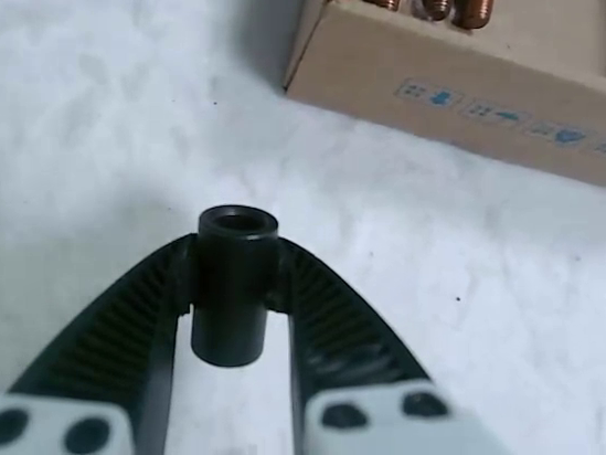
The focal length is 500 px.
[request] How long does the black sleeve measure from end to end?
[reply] Lengthwise, the black sleeve comes in at around 41 millimeters.
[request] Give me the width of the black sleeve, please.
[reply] In reality, the black sleeve is 19 millimeters wide.
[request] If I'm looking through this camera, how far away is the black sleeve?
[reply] From the viewpoint of this photo, the black sleeve is 117 millimeters away.
